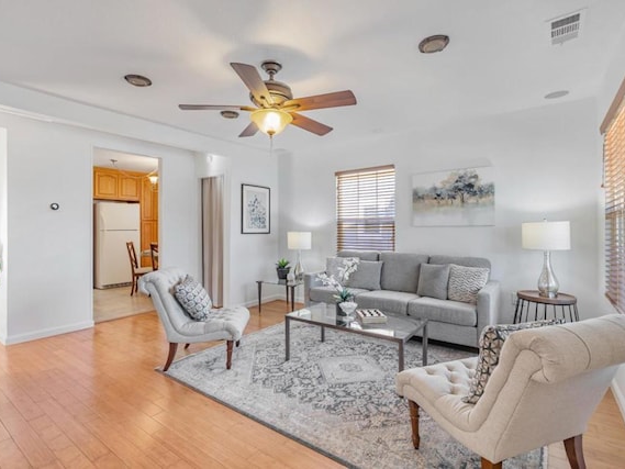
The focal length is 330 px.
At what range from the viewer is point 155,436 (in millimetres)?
1988

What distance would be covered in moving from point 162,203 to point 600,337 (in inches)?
198

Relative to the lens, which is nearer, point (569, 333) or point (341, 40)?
point (569, 333)

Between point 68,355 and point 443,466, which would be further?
point 68,355

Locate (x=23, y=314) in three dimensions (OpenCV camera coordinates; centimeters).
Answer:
(-318, 88, 366)

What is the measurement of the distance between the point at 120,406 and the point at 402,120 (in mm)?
3905

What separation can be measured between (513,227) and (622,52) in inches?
76.5

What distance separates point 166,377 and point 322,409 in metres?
1.37

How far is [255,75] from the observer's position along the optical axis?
6.80 feet

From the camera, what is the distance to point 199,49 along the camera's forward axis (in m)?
2.38

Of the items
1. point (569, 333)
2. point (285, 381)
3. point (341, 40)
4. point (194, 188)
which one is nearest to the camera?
point (569, 333)

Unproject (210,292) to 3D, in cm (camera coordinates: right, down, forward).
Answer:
(-166, 95, 543)

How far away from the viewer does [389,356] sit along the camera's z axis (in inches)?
126

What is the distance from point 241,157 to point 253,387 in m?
3.52

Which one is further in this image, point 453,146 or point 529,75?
point 453,146

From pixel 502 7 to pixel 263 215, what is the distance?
419cm

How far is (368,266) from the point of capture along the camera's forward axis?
14.4ft

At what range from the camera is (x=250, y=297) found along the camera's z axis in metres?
5.35

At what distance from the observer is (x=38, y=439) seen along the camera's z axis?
1.96 meters

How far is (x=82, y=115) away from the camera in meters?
3.42

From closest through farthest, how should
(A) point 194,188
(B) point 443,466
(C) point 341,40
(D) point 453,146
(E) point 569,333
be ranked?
1. (E) point 569,333
2. (B) point 443,466
3. (C) point 341,40
4. (D) point 453,146
5. (A) point 194,188

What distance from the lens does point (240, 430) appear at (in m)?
2.07

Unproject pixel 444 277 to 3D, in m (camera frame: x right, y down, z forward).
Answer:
(1.46, 0.48, 3.72)
